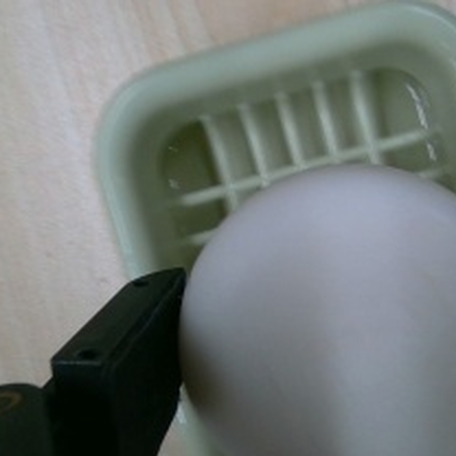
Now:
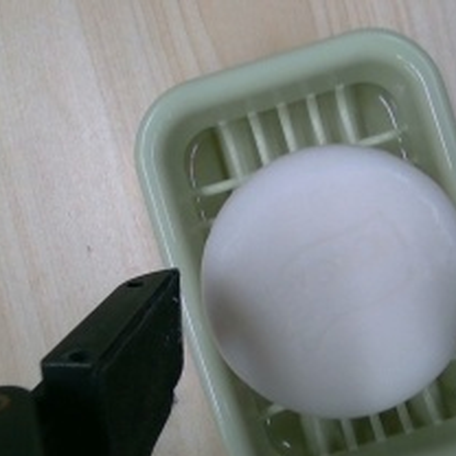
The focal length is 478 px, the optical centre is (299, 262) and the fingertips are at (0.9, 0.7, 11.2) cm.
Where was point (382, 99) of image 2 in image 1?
[409, 89]
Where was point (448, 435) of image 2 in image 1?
out of view
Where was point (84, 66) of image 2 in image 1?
[37, 30]
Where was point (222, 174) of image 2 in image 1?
[209, 177]
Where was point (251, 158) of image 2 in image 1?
[243, 161]
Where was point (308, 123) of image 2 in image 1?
[315, 119]
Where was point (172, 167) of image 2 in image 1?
[142, 172]
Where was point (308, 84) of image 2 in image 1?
[316, 70]
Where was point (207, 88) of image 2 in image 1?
[188, 75]
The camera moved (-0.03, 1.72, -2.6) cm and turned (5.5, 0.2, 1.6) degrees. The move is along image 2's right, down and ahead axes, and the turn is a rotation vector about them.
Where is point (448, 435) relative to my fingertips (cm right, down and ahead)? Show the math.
Match in image 1: out of view, so can't triangulate
Depth by eye ≈ 13.4 cm
Right of the camera = (x − centre x) × depth / focal length = (448 − 299) × 13.4 / 478 = 4.2 cm
Down from the camera = (y − centre y) × depth / focal length = (435 − 262) × 13.4 / 478 = 4.8 cm
Offset = (right, down, depth) − fingertips = (4.2, 4.8, 13.4) − (0.9, 0.7, 11.2) = (3.3, 4.1, 2.2) cm
Between the fingers? no
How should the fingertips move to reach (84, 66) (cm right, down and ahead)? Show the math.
Match in image 1: (37, 30)
Lens distortion: small
Corrected for the turn = (37, 30) rotated by (-5.5, -0.2, -1.6) degrees = (40, 91)
Shift in x = 40 − 84 = -44 px
Pixels from centre = 40 − 299 = -259 px
Depth = (focal length × move right − pixels from centre × move ahead) / shift = (478 × (-0.03) − (-259) × (-2.6)) / (-44) = (-14.34 − 673.4) / (-44) = -687.74 / (-44) = 15.6 cm
Right of the camera = (x − centre x) × depth / focal length = (84 − 299) × 15.6 / 478 = -7.0 cm
Down from the camera = (y − centre y) × depth / focal length = (66 − 262) × 15.6 / 478 = -6.4 cm
Offset = (right, down, depth) − fingertips = (-7.0, -6.4, 15.6) − (0.9, 0.7, 11.2) = (-7.9, -7.1, 4.4) cm
Between the fingers? no
